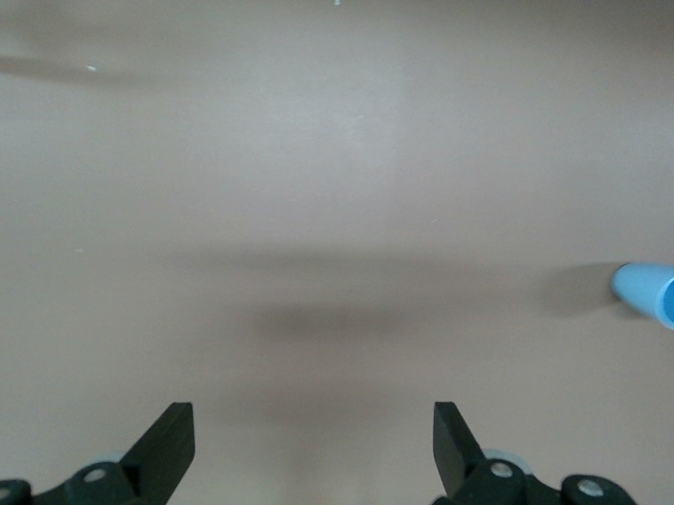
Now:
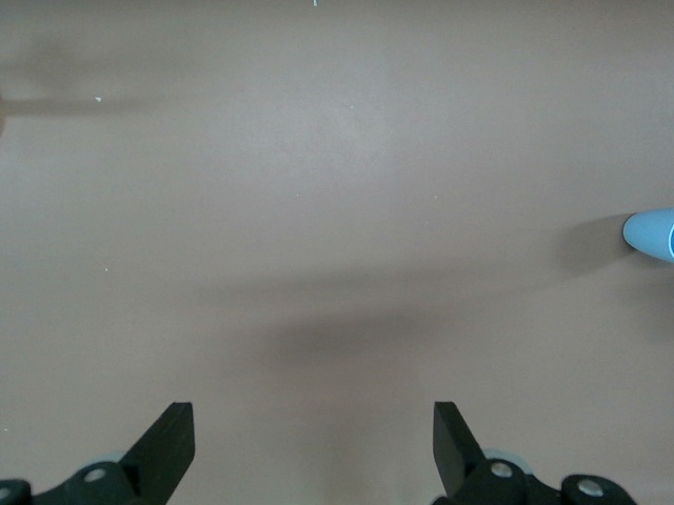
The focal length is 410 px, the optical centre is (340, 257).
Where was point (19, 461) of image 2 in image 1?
out of view
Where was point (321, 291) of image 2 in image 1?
[304, 301]
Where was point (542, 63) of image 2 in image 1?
[561, 100]
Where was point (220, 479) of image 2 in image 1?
hidden
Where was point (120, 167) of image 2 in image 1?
[108, 145]
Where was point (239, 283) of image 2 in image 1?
[220, 281]
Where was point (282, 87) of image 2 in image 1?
[291, 85]
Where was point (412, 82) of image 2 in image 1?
[426, 100]
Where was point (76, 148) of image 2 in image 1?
[62, 118]
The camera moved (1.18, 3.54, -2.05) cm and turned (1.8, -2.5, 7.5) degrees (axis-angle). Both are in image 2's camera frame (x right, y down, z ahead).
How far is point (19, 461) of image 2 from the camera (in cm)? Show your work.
Match in image 1: out of view, so can't triangulate
Depth ~ 67.7 cm
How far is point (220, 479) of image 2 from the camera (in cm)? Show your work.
Match in image 1: hidden, so can't triangulate
Depth ~ 68.9 cm
